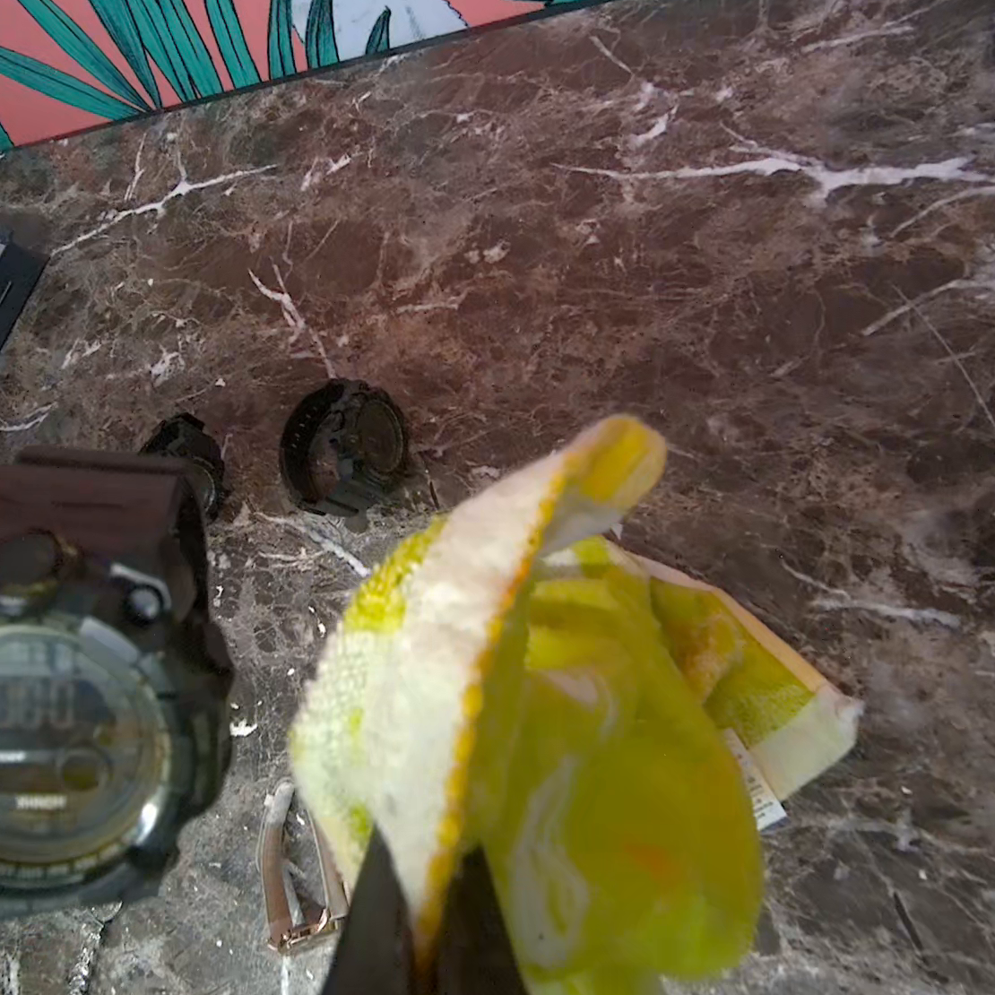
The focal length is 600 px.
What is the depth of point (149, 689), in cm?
8.0
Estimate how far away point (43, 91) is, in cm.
61.0
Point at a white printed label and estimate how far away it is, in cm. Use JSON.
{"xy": [773, 810], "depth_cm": 23.5}
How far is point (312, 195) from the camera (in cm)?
44.6
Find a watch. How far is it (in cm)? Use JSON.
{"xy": [342, 440], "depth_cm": 31.0}
